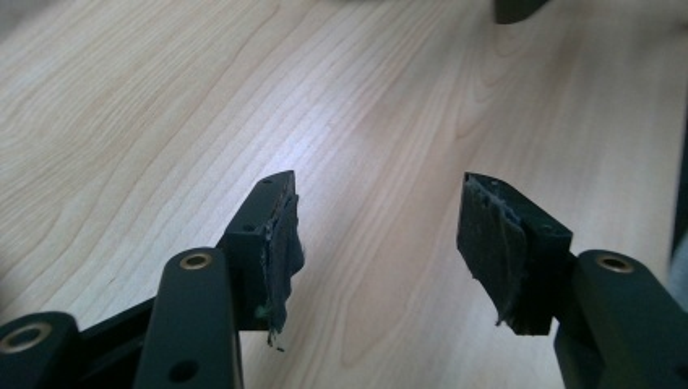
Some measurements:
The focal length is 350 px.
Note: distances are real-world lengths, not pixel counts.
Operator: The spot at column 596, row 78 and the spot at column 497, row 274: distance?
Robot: They're about 8.7in apart.
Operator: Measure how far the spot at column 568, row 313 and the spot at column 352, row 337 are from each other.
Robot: Just about 3.5in.
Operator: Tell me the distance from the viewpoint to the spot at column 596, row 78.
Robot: That's 9.2in.
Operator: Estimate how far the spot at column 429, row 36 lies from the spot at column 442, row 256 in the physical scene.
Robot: About 5.5in.
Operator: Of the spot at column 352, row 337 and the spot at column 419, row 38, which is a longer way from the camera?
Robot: My answer is the spot at column 419, row 38.
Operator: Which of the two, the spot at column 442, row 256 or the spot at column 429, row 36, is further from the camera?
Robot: The spot at column 429, row 36 is further away.
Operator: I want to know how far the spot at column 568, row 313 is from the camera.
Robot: I'd say 2.8in.
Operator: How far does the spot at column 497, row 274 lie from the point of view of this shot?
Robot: Roughly 3.3in.
